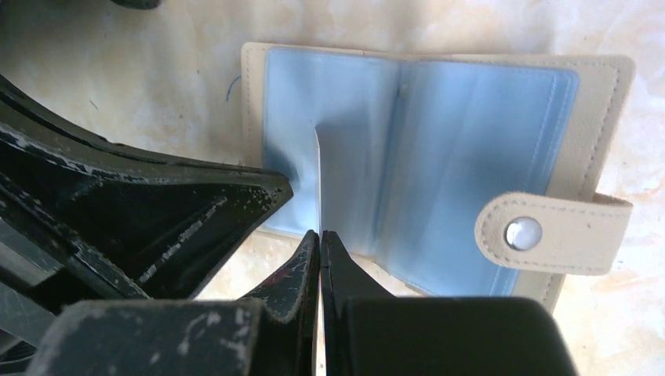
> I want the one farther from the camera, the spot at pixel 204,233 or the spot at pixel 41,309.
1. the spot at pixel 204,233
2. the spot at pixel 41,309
1
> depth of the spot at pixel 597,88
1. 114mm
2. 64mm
1
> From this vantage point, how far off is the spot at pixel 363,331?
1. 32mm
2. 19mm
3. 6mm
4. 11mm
1
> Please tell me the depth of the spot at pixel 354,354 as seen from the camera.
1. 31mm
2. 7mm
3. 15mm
1
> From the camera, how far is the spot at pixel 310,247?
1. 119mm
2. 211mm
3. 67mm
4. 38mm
1
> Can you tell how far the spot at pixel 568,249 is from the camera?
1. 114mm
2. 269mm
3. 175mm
1
